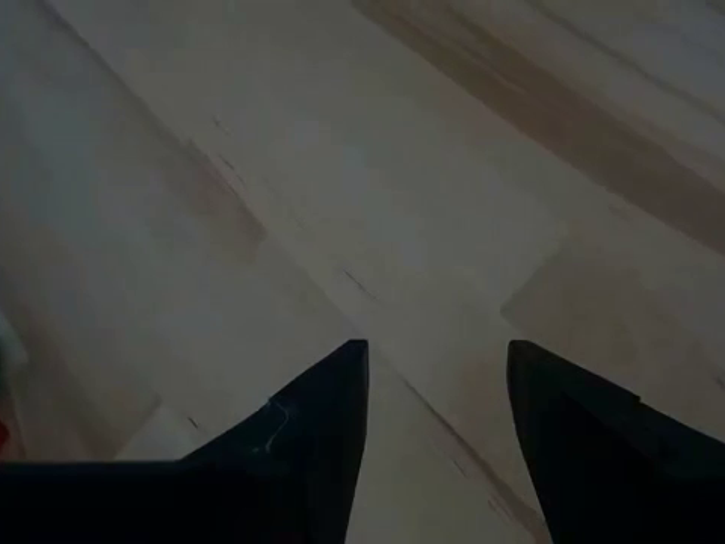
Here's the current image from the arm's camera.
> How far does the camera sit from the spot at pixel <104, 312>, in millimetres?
Estimated at 262 mm.
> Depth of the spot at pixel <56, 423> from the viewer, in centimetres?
Close to 26 cm.
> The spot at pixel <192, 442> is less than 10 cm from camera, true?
no
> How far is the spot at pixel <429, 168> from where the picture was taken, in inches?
I'd say 9 in.
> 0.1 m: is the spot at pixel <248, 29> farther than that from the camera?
yes
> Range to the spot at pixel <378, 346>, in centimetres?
About 21 cm from the camera.
